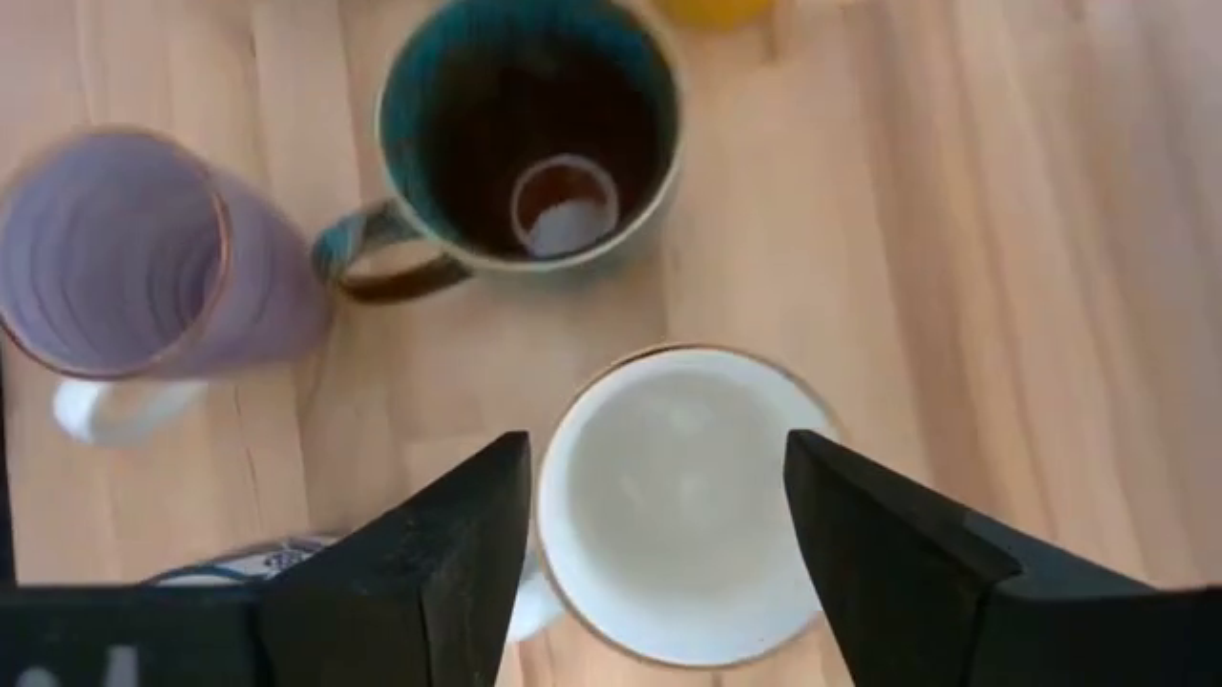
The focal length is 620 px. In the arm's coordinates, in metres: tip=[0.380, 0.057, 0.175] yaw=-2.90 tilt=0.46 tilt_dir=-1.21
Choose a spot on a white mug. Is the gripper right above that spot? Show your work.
White mug: at (667, 500)
Where the gripper would land: (656, 435)
Offset right in the picture ≈ 0.002 m
Offset up in the picture ≈ -0.019 m
Picture right, in the arm's axes = (cos(yaw), sin(yaw)) = (cos(-2.90), sin(-2.90)) = (-0.971, -0.239)
Picture up, in the arm's axes = (-sin(yaw), cos(yaw)) = (0.239, -0.971)
Move = offset right × picture right + offset up × picture up = 0.002 × (-0.971, -0.239) + (-0.019) × (0.239, -0.971) = (-0.006, 0.018) m
Target = tip + move = (0.380, 0.057) + (-0.006, 0.018) = (0.374, 0.075) m
Length of the move = √((-0.006)² + 0.018²) = 0.019 m
Lined up (within 0.02 m)? 0.019 < 0.02, so yes
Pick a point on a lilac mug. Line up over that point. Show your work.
Lilac mug: at (132, 258)
Where the gripper would land: (656, 435)
Offset right in the picture ≈ -0.211 m
Offset up in the picture ≈ 0.066 m
Picture right, in the arm's axes = (cos(yaw), sin(yaw)) = (cos(-2.90), sin(-2.90)) = (-0.971, -0.239)
Picture up, in the arm's axes = (-sin(yaw), cos(yaw)) = (0.239, -0.971)
Move = offset right × picture right + offset up × picture up = -0.211 × (-0.971, -0.239) + 0.066 × (0.239, -0.971) = (0.221, -0.014) m
Target = tip + move = (0.380, 0.057) + (0.221, -0.014) = (0.601, 0.043) m
Length of the move = √(0.221² + (-0.014)²) = 0.221 m
Lined up before moving (within 0.02 m)? 0.221 ≥ 0.02, so no
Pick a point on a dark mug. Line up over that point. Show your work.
Dark mug: at (531, 155)
Where the gripper would land: (656, 435)
Offset right in the picture ≈ -0.054 m
Offset up in the picture ≈ 0.122 m
Picture right, in the arm's axes = (cos(yaw), sin(yaw)) = (cos(-2.90), sin(-2.90)) = (-0.971, -0.239)
Picture up, in the arm's axes = (-sin(yaw), cos(yaw)) = (0.239, -0.971)
Move = offset right × picture right + offset up × picture up = -0.054 × (-0.971, -0.239) + 0.122 × (0.239, -0.971) = (0.082, -0.106) m
Target = tip + move = (0.380, 0.057) + (0.082, -0.106) = (0.462, -0.049) m
Length of the move = √(0.082² + (-0.106)²) = 0.134 m
Lined up before moving (within 0.02 m)? 0.134 ≥ 0.02, so no
